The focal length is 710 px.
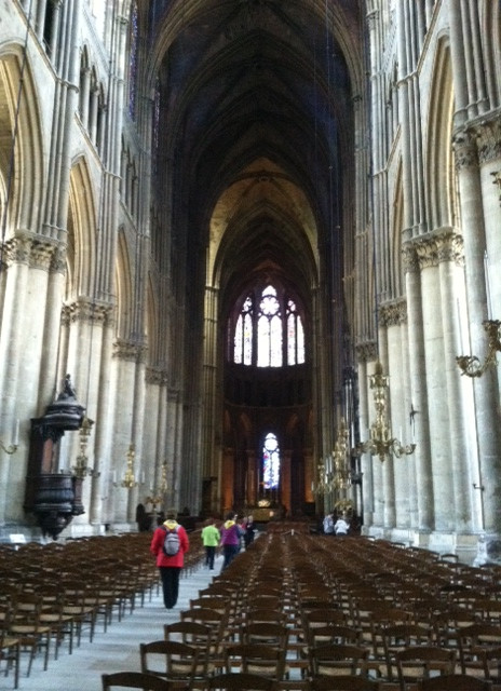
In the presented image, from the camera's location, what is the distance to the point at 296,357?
7688 cm

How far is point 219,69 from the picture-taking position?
45.9 m

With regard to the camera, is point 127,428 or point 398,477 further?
point 127,428

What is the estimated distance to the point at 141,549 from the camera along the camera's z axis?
730 inches

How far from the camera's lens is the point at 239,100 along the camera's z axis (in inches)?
1984

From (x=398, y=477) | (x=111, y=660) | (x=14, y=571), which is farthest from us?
(x=398, y=477)

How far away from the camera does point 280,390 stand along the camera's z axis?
7638 centimetres

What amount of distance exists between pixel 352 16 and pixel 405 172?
19304 mm

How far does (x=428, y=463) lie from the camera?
19.8m

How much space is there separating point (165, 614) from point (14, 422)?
31.7 feet

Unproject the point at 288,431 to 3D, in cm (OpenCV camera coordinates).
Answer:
(409, 916, 7556)

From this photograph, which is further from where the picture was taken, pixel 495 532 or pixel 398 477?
pixel 398 477

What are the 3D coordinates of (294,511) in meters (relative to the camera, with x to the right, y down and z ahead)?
(4.37, 16.57, 70.81)

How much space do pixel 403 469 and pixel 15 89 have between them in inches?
711

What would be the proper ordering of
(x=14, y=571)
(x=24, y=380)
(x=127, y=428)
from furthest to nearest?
1. (x=127, y=428)
2. (x=24, y=380)
3. (x=14, y=571)

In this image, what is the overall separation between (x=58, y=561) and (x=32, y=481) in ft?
26.5

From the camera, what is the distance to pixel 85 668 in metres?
7.46

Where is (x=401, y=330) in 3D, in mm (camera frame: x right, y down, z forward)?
(5754, -557, 27062)

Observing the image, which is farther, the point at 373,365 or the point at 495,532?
the point at 373,365

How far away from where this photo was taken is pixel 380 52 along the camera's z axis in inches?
1195

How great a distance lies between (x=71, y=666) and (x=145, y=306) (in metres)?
28.7

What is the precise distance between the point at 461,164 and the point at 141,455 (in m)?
26.4

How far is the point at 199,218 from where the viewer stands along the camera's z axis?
179 ft
